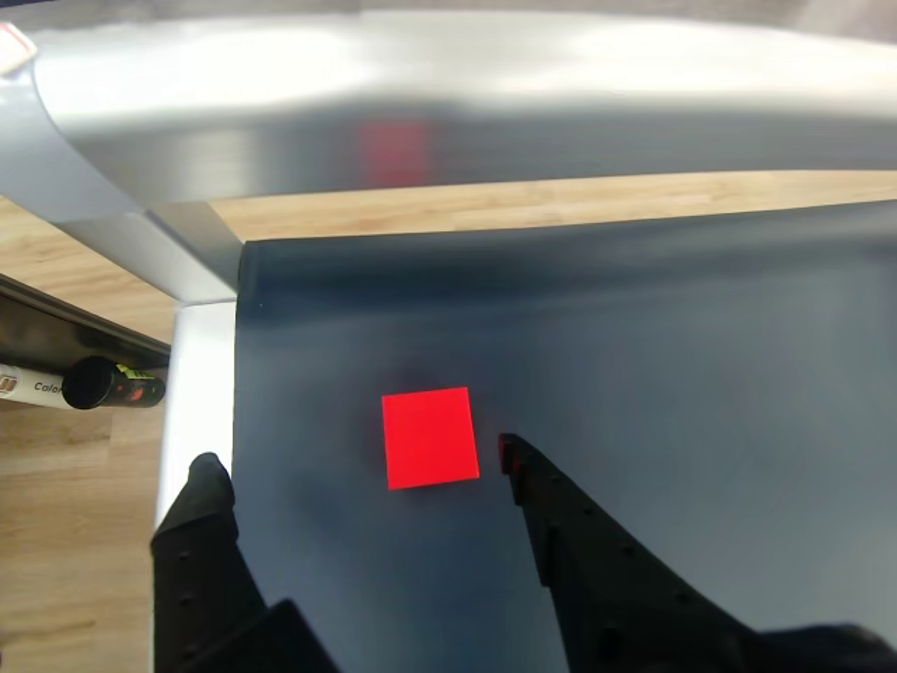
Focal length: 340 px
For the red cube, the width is 3.0 cm.
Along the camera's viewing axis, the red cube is 11.5 cm out.
